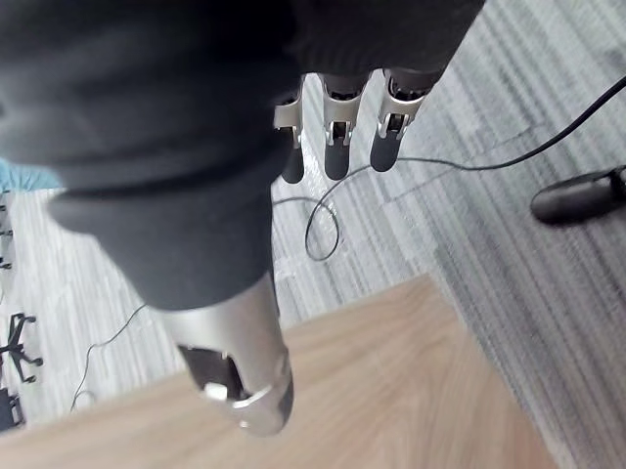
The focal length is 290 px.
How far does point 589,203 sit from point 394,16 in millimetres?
591

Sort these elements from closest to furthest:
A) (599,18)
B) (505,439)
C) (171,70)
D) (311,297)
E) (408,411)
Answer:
1. (171,70)
2. (408,411)
3. (505,439)
4. (599,18)
5. (311,297)

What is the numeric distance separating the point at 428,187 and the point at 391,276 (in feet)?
0.680

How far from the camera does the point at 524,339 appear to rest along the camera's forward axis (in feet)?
1.716

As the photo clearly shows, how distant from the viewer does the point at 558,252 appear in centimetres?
50.1

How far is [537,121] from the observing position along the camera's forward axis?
0.522 metres

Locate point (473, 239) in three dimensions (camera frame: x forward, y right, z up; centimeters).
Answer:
(57.5, 33.1, 1.1)

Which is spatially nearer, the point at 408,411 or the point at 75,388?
the point at 408,411

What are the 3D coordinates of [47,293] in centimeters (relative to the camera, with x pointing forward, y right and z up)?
(148.5, -128.1, -24.0)

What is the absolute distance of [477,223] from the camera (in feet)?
1.879

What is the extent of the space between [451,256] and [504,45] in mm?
406

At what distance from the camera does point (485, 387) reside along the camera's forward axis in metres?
0.452

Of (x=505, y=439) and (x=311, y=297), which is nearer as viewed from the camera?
(x=505, y=439)

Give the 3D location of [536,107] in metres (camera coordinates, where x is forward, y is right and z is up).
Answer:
(0.522, 0.414, 0.245)

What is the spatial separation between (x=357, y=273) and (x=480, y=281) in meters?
0.256

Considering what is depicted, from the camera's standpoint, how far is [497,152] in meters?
0.556

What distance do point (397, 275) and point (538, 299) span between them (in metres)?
0.249

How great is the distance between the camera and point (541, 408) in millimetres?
507

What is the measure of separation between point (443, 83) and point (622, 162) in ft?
1.091

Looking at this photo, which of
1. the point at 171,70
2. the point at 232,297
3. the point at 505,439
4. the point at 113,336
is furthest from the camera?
the point at 113,336

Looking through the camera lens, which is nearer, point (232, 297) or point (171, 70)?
point (171, 70)

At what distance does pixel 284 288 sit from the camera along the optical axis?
2.733ft

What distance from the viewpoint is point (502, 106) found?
55.0 centimetres
